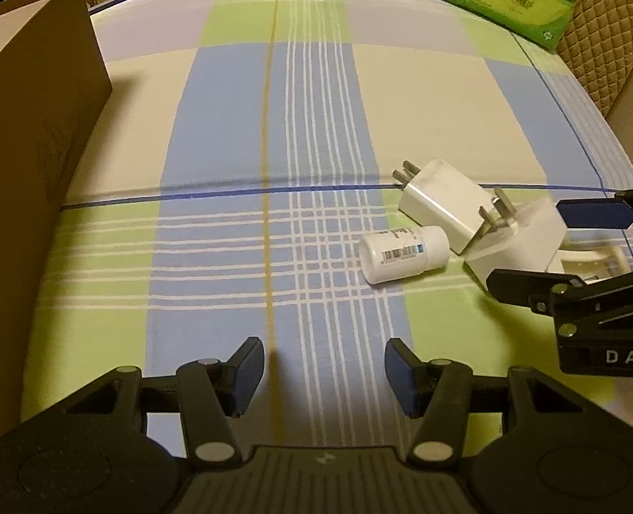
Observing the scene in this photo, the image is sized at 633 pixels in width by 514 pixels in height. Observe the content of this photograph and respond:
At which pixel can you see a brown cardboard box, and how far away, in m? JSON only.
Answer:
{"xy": [19, 147], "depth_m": 0.159}

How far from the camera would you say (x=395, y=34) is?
33.0 centimetres

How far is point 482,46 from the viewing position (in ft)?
1.117

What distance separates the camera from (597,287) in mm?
115

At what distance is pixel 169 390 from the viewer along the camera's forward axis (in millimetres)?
91

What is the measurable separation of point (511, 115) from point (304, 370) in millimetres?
283

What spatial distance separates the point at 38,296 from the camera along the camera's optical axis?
18.9cm

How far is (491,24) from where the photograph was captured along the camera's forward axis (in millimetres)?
371

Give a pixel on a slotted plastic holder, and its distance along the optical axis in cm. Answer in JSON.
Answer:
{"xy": [594, 259], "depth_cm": 19.7}

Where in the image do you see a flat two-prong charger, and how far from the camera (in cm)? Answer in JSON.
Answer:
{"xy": [444, 202], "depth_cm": 21.0}

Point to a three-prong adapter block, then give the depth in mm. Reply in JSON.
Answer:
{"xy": [534, 233], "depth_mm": 176}

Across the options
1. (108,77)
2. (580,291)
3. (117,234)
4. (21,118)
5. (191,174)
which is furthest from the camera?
(108,77)

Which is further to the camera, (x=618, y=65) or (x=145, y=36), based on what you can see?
(x=618, y=65)

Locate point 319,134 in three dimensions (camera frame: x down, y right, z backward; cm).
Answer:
(-8.8, 0.2, -25.8)

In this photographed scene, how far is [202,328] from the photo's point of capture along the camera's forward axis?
0.631 ft

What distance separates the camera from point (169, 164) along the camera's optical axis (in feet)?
0.781

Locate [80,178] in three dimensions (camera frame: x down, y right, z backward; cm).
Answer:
(-5.7, -17.3, -22.9)

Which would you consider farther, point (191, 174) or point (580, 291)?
point (191, 174)

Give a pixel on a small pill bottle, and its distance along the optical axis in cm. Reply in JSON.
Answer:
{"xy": [402, 257], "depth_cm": 19.2}

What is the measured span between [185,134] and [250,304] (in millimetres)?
140

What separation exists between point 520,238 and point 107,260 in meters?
0.238

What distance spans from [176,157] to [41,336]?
5.95 inches
